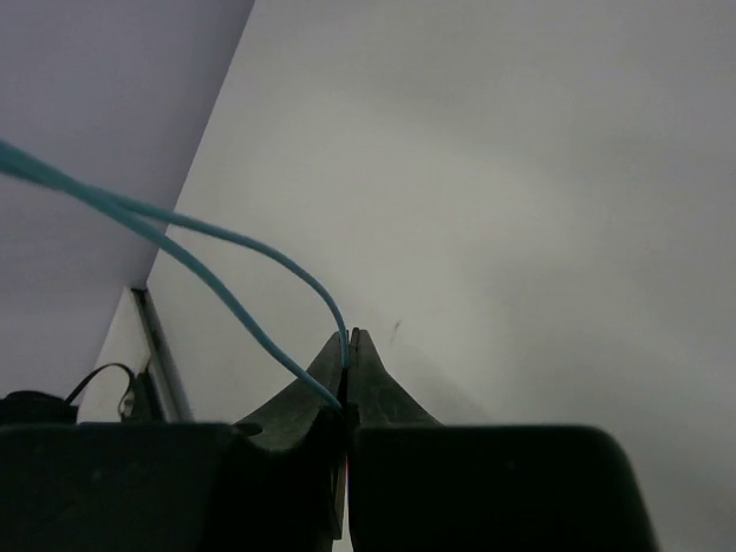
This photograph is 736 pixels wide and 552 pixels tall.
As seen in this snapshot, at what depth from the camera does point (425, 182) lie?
0.25 metres

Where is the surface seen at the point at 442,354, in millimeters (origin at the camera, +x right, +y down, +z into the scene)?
(34, 36, 213)

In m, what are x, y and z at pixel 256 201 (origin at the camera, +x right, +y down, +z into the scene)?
(-0.095, -0.064, 0.402)

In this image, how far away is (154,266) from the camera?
0.60 meters

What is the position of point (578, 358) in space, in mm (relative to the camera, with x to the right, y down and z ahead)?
(75, 30, 166)

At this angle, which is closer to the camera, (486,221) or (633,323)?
(633,323)

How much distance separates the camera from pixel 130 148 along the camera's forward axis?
1.939ft

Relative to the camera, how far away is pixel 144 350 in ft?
1.68

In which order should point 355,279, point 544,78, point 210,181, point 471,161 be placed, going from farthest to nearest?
point 210,181 → point 355,279 → point 471,161 → point 544,78

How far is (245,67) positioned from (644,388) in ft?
1.62

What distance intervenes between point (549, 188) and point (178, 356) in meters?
0.39

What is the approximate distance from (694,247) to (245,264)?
321mm

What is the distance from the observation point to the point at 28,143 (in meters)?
0.54

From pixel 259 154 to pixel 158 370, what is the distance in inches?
9.76

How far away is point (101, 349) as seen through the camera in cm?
68.5

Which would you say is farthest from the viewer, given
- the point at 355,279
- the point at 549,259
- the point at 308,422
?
the point at 355,279

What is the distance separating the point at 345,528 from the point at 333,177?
276 mm

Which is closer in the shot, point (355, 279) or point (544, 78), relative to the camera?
point (544, 78)

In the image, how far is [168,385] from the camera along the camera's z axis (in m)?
0.47

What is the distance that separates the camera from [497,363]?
0.623ft

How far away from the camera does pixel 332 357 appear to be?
0.384 feet

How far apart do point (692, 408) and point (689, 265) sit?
4.4 cm

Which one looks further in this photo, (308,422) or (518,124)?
(518,124)
